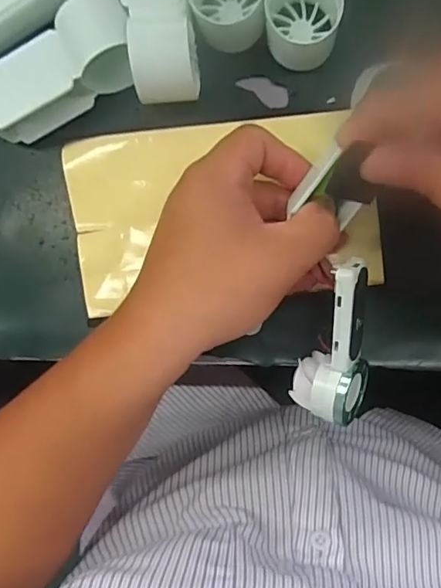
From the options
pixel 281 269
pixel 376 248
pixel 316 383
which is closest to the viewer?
pixel 281 269

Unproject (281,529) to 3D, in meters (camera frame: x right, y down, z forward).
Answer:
(0.034, 0.132, 0.271)

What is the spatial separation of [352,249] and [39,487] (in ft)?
0.691

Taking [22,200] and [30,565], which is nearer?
[30,565]

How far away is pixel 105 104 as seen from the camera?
12.51 inches

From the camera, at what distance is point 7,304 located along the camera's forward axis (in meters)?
0.324

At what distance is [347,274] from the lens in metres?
0.243

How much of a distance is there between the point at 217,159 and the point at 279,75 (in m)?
0.090

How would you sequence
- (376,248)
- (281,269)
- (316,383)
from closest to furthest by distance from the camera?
(281,269) → (316,383) → (376,248)

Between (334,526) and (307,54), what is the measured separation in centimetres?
26.2

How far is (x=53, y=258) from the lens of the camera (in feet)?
1.055

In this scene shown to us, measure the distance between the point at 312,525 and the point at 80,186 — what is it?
233 mm

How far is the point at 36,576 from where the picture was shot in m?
0.257

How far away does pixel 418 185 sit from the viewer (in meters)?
0.208

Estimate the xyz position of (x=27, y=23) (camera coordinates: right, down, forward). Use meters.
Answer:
(-0.099, -0.140, 0.307)

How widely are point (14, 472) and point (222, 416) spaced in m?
0.208

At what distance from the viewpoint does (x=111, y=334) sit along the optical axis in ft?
0.815

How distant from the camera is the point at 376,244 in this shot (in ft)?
0.980

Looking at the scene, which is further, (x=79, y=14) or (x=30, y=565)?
(x=79, y=14)

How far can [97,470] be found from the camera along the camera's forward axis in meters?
0.268

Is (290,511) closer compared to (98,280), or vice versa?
(290,511)

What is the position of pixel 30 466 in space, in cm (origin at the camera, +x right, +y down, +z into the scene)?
(-9.0, 8.3, 25.0)

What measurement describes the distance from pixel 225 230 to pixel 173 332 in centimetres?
5.1
